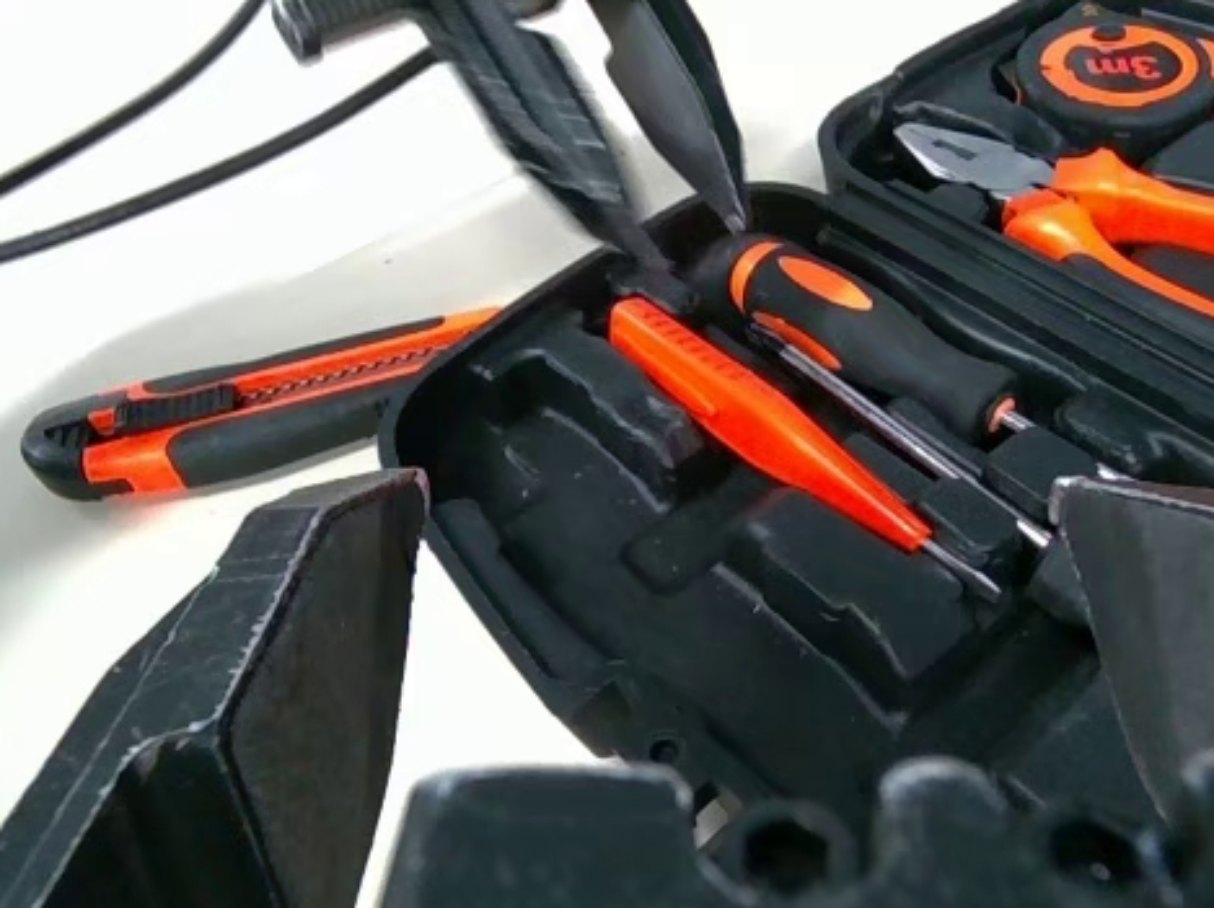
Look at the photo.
Question: Could you tell me the width of the screwdriver @ 718,389? Roughly is fine.
Answer: 14mm

Question: Work out how far the orange-and-black utility knife @ 223,425 is from the camera's viewpoint. Roughly is fine.
Answer: 271mm

Question: What's the depth to the screwdriver @ 718,389? Roughly is fine.
Answer: 239mm

